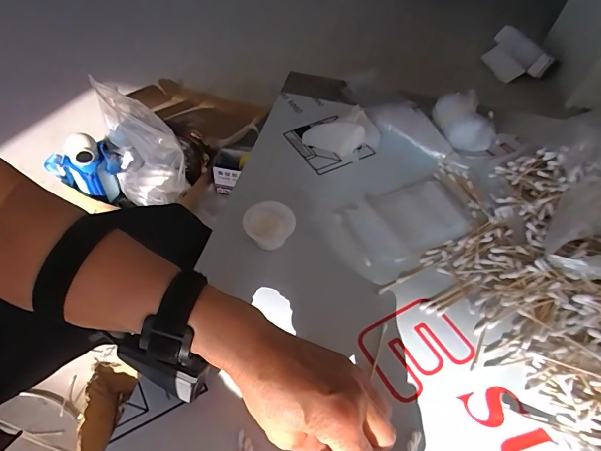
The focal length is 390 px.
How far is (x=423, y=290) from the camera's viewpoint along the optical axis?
1.302 ft

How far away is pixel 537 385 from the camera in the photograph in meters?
0.35

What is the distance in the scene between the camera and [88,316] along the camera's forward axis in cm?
25.9

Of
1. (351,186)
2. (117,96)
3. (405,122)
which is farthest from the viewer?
(117,96)

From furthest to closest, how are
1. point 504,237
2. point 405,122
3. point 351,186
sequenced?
1. point 405,122
2. point 351,186
3. point 504,237

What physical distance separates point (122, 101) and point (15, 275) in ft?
2.17

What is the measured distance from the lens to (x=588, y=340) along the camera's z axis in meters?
0.36

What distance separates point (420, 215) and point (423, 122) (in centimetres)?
15.2

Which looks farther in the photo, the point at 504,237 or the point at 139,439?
the point at 504,237

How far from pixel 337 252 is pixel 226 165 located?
0.65 meters

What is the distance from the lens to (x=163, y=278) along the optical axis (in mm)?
276

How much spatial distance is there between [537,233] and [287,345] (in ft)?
0.98

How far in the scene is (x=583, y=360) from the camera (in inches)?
13.86

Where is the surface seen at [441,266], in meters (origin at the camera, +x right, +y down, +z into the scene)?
(0.146, 0.043, 0.415)

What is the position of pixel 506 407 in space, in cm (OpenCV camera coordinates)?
(17.1, 15.1, 33.7)

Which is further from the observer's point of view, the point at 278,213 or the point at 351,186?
the point at 351,186

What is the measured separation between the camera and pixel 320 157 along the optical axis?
1.681 feet

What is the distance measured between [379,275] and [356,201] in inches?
3.95

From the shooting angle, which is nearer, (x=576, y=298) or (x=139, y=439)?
(x=139, y=439)

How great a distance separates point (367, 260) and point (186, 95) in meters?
1.10

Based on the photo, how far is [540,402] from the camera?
34.1 centimetres

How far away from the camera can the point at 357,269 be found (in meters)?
0.41

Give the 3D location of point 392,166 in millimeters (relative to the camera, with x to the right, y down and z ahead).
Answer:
(116, -75, 505)
